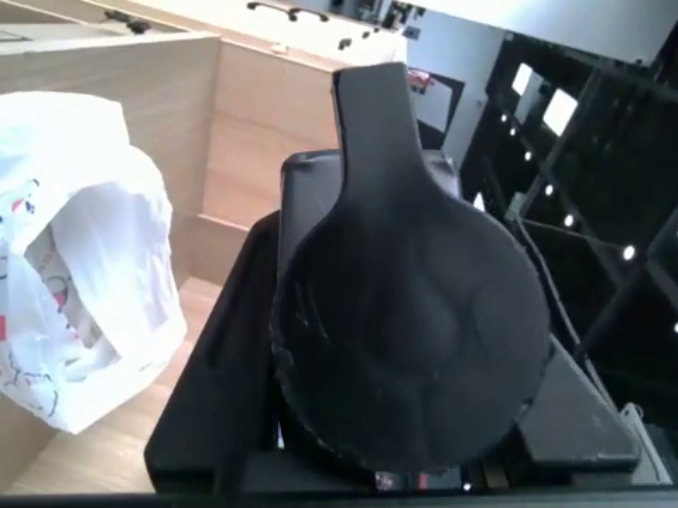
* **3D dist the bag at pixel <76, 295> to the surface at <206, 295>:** 393 mm
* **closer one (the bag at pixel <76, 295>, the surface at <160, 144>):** the bag at pixel <76, 295>
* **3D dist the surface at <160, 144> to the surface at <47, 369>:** 355 mm
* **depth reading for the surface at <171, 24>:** 739 mm
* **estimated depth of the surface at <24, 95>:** 326 mm
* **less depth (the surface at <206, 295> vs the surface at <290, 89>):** the surface at <290, 89>
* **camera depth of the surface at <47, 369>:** 393 mm
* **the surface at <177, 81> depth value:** 628 mm
